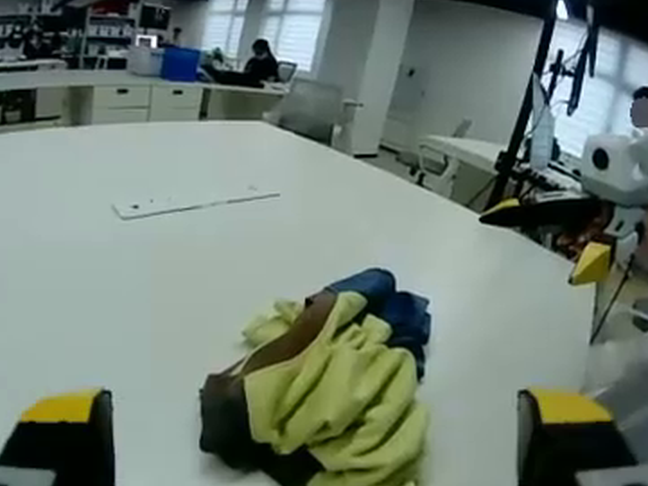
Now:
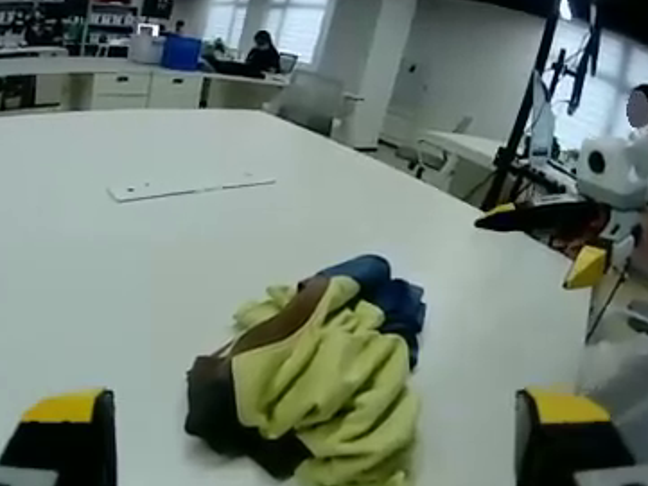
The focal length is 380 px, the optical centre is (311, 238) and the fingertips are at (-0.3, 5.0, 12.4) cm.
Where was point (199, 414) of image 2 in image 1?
[212, 432]
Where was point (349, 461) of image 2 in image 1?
[360, 474]
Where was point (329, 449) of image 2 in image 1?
[341, 463]
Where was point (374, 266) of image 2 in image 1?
[380, 280]
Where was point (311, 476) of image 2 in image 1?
out of view
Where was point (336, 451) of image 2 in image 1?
[348, 464]
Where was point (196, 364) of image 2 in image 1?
[208, 383]
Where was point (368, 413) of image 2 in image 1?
[378, 427]
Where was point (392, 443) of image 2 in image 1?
[401, 456]
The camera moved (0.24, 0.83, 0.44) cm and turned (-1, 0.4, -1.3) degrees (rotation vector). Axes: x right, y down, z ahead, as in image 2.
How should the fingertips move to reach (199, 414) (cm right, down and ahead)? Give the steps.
In image 1: (212, 432)
Lens distortion: too large to triangulate
Estimated depth ≈ 21.4 cm
Right of the camera ≈ -7.1 cm
Down from the camera ≈ 11.1 cm
Offset = (right, down, depth) − fingertips = (-7.1, 11.1, 21.4) − (-0.3, 5.0, 12.4) = (-6.8, 6.1, 9.0) cm
Between the fingers? no
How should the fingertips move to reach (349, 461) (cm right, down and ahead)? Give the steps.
In image 1: (360, 474)
Lens distortion: too large to triangulate
Estimated depth ≈ 18.4 cm
Right of the camera ≈ 2.1 cm
Down from the camera ≈ 12.4 cm
Offset = (right, down, depth) − fingertips = (2.1, 12.4, 18.4) − (-0.3, 5.0, 12.4) = (2.4, 7.4, 6.0) cm
Between the fingers? no
